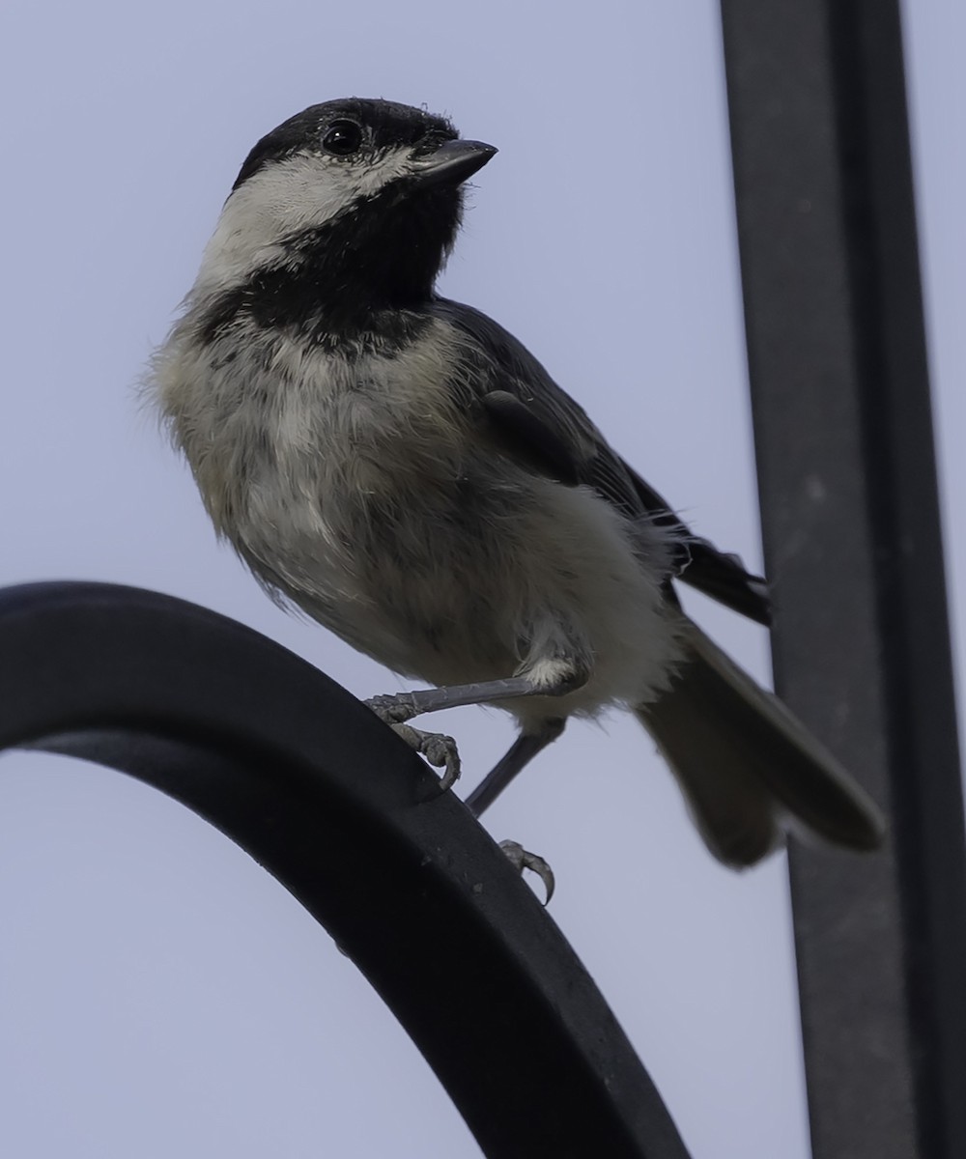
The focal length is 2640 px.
What depth does the camera see the bird @ (457, 486) at in cm? Format: JSON
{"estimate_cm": 30.9}
